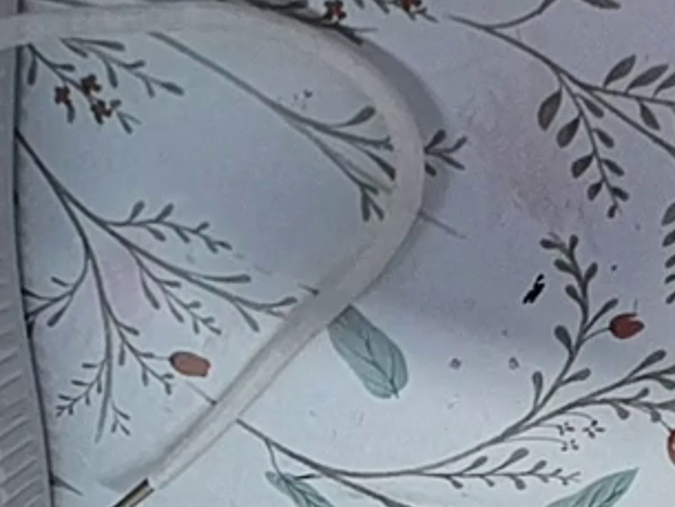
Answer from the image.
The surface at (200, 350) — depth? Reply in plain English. The camera is separated from the surface at (200, 350) by 5.8 in.
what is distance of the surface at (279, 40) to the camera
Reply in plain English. In camera coordinates, the surface at (279, 40) has a depth of 5.1 in.
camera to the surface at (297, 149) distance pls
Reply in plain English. Seen from the camera, the surface at (297, 149) lies at a depth of 5.4 in.
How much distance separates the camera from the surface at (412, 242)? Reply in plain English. Looking through the camera, the surface at (412, 242) is about 5.5 in away.
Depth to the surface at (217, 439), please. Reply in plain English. The depth of the surface at (217, 439) is 6.0 in.
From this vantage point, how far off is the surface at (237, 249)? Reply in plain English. The camera is separated from the surface at (237, 249) by 5.6 in.
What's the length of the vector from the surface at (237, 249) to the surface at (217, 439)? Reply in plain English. Between the surface at (237, 249) and the surface at (217, 439), the distance is 1.6 in.
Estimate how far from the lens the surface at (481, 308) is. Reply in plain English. The distance from the camera to the surface at (481, 308) is 5.6 in.
